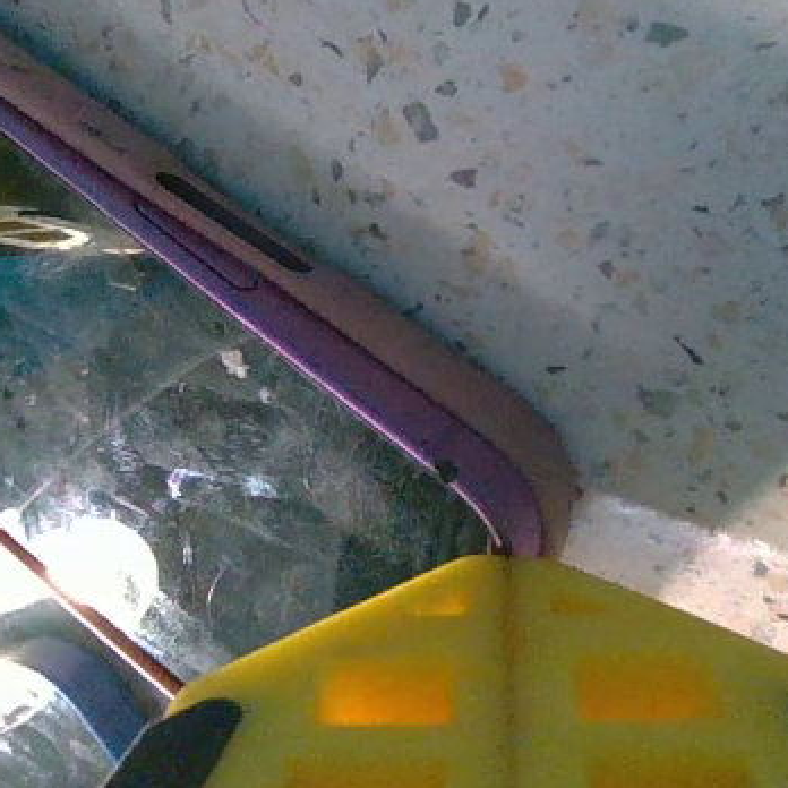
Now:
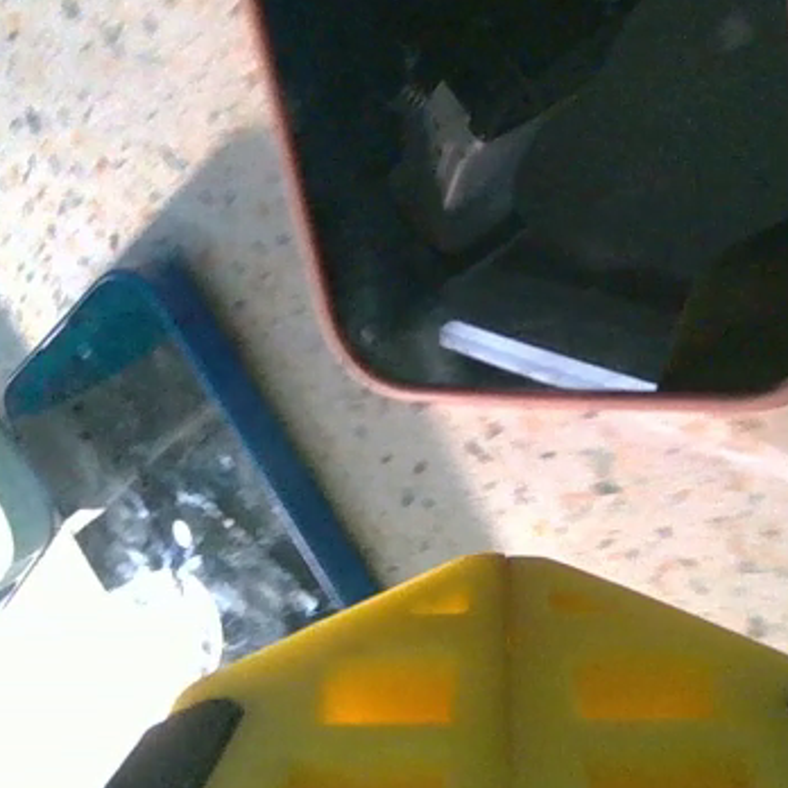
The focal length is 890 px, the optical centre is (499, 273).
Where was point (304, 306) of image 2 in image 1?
hidden
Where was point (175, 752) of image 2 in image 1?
on the gripper
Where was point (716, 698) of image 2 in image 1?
on the gripper
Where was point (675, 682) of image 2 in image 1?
on the gripper
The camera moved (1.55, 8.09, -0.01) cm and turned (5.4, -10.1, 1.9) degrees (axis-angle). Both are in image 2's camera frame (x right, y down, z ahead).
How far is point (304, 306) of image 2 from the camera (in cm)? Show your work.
Match in image 1: hidden, so can't triangulate
Depth by eye ≈ 14.4 cm
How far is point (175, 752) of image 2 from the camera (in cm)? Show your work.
Match in image 1: it moves with the camera, so can't triangulate
Depth by eye ≈ 5.8 cm
